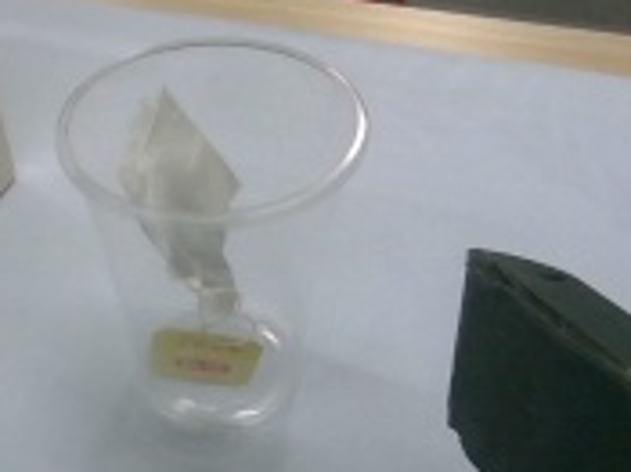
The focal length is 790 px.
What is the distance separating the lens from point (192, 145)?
0.675ft

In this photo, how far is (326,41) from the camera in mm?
384

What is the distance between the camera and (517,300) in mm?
93

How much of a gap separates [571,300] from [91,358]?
0.180 meters

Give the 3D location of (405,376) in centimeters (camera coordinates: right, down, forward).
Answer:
(2.6, 4.3, 24.7)

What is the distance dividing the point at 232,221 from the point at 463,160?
0.591 ft

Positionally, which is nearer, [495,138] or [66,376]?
[66,376]

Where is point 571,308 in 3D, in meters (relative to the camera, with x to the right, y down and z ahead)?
(0.026, 0.008, 0.089)

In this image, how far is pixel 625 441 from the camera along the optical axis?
76 millimetres

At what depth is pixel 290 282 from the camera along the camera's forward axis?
18.7 centimetres

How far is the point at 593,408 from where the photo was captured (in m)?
0.081

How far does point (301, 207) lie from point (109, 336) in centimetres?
11.1

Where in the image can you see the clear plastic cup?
[214, 225]

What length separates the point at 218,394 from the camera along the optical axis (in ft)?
0.704

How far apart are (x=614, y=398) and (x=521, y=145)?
0.872 feet

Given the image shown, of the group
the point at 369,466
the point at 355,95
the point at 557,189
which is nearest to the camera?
the point at 355,95

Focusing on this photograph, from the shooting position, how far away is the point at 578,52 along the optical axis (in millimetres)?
423

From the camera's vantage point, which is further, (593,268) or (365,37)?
(365,37)
